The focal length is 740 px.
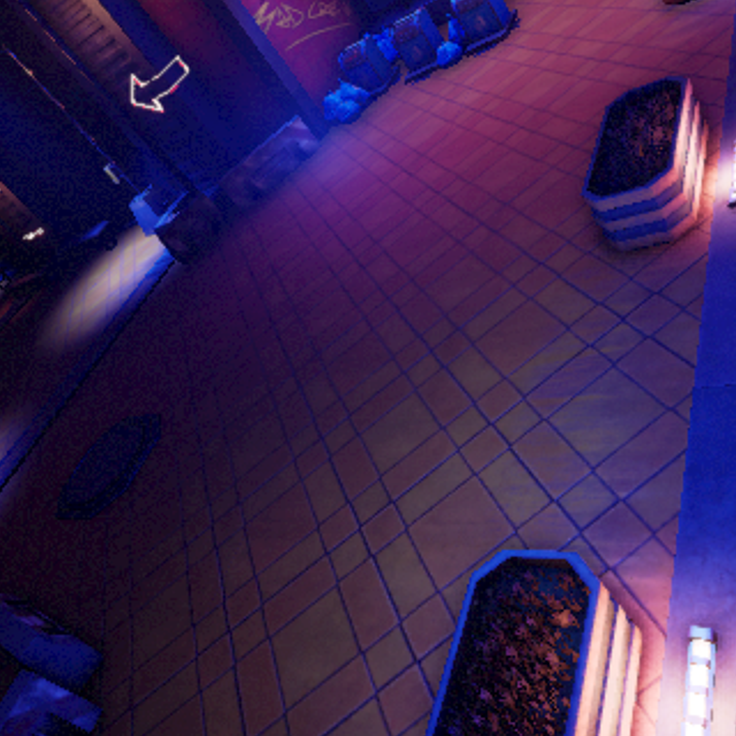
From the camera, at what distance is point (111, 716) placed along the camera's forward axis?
27.1 feet

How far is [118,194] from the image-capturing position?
73.8 ft

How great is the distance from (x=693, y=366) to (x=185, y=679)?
6.01m

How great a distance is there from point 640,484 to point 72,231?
22.6m

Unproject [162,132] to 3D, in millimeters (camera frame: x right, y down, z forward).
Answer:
(-5316, -6174, 18841)

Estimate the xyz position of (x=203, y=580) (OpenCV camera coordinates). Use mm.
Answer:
(-1917, 2457, 8885)

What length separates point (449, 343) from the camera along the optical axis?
9155 mm

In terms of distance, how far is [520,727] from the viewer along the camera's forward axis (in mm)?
4571

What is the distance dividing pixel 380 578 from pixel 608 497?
7.67ft

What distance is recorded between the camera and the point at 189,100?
17.7 m

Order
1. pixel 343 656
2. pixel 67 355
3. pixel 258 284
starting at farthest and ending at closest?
pixel 67 355
pixel 258 284
pixel 343 656

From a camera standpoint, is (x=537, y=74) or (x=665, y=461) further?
(x=537, y=74)

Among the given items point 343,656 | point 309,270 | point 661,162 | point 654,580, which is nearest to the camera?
point 654,580

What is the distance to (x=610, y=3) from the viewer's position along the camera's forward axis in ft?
43.6

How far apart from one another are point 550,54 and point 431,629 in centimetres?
1097

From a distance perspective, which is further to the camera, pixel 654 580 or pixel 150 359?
pixel 150 359

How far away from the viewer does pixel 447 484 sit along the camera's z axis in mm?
7591

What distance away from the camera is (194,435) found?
37.4 feet

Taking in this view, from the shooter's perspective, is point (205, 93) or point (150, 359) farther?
point (205, 93)

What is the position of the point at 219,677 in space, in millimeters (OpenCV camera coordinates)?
(-1483, 3081, 7691)

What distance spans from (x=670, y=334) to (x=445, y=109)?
896cm

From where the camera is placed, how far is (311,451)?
9341 millimetres

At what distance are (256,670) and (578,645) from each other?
3720 mm
